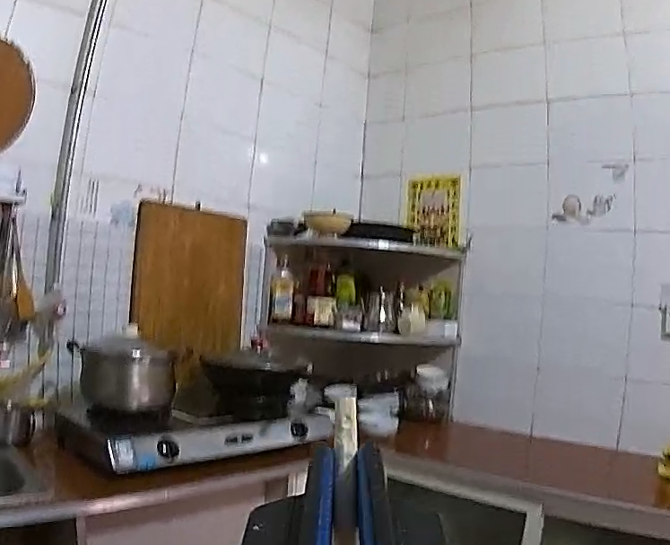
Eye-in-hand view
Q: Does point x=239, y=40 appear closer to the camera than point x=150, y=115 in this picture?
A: No.
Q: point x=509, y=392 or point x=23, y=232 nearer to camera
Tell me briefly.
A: Point x=23, y=232, by the look of it.
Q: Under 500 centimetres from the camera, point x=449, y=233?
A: Yes.
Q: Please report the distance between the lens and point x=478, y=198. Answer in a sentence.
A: It's 207 centimetres away.
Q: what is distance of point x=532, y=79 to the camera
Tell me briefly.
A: Approximately 196 centimetres.
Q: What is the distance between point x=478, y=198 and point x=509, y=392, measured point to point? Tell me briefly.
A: Straight line: 74 centimetres.
